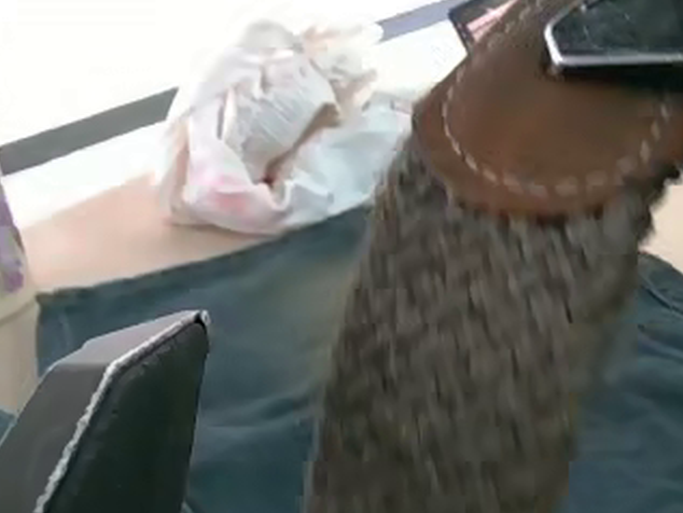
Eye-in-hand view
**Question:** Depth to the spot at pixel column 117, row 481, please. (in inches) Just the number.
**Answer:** 2.9

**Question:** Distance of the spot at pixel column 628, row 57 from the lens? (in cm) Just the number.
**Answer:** 9.7

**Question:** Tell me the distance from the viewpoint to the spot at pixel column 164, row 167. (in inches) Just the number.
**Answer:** 23.9

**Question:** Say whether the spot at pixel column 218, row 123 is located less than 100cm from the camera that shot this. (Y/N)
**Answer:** Y

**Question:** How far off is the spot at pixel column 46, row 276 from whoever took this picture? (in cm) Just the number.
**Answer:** 55.4

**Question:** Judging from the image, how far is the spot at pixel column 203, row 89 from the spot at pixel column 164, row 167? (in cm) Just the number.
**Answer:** 6.1

